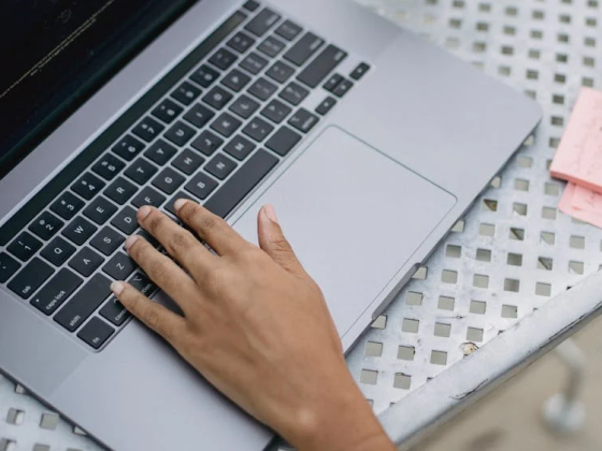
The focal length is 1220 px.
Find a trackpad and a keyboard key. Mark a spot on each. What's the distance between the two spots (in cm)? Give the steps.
Trackpad: pixel (352, 219), depth ≈ 78.6 cm
Keyboard key: pixel (241, 184), depth ≈ 79.3 cm
Difference in the image plane ≈ 7.6 cm
Depth difference = 79.3 - 78.6 = 0.7 cm
Total distance = √(difference in the image plane² + depth difference²) = √(7.6² + 0.7²) = 7.6 cm
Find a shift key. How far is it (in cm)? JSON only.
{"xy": [84, 303], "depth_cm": 74.2}
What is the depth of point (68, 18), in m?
0.778
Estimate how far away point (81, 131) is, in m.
0.801
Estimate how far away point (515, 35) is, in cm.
91.3
